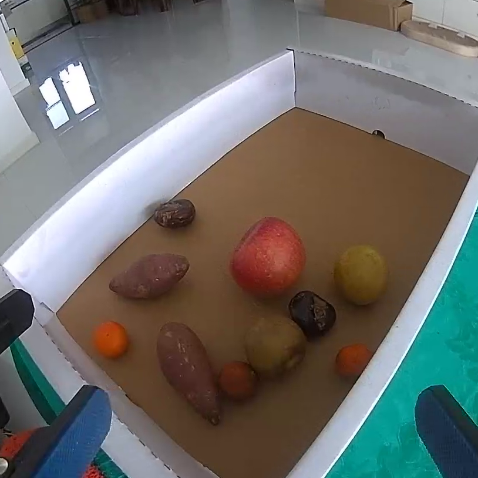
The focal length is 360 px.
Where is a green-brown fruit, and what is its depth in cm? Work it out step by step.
Location: (275, 347)
Endpoints: (251, 367), (295, 323)
Span in the image = sqrt((295 - 251)^2 + (367 - 323)^2) = 62 px
True span: about 4.6 cm
Distance = focal length * true span / span in the image = 360 * 4.6 / 62 = 26.7 cm
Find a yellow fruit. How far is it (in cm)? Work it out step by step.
Location: (360, 274)
Endpoints: (360, 245), (360, 306)
Span in the image = 306 - 245 = 61 px
True span: about 5.1 cm
Distance = focal length * true span / span in the image = 360 * 5.1 / 61 = 30.1 cm
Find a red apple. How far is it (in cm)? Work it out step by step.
Location: (269, 256)
Endpoints: (247, 292), (292, 227)
Span in the image = sqrt((292 - 247)^2 + (292 - 227)^2) = 79 px
True span: about 6.3 cm
Distance = focal length * true span / span in the image = 360 * 6.3 / 79 = 28.7 cm
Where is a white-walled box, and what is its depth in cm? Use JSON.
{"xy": [162, 133], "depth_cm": 33.0}
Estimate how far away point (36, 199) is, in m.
1.305
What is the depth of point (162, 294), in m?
0.331
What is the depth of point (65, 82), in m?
2.062
